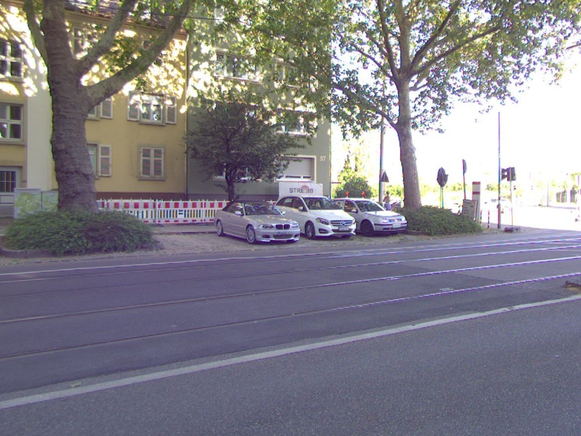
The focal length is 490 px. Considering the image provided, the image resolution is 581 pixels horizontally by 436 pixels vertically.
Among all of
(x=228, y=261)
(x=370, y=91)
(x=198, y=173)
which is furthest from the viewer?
(x=198, y=173)

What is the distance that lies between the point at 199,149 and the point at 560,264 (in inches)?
851

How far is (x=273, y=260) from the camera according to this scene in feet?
34.7

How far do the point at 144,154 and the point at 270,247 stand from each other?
611 inches

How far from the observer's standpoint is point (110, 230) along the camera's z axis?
534 inches

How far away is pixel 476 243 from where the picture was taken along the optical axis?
14040mm

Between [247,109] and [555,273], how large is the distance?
62.6 feet

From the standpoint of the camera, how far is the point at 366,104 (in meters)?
21.1

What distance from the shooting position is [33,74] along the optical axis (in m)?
23.9

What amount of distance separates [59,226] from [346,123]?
1465 centimetres

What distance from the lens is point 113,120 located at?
26.1 meters

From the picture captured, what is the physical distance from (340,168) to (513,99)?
4568cm

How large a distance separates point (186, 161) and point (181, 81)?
4452mm

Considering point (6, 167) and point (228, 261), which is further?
point (6, 167)

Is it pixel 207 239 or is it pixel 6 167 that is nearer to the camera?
pixel 207 239

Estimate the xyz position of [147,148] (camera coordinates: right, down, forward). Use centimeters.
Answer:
(-783, -370, 2698)

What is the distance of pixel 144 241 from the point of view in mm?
13925

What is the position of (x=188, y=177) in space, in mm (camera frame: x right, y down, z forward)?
(-5777, -2213, 27870)

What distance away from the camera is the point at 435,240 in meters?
15.6

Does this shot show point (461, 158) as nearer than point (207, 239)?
No

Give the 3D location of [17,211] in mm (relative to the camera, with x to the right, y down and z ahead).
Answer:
(-8690, -233, 15874)

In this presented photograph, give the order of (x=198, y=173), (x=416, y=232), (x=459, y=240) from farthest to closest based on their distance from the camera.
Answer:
(x=198, y=173) > (x=416, y=232) > (x=459, y=240)

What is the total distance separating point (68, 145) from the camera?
46.3 feet
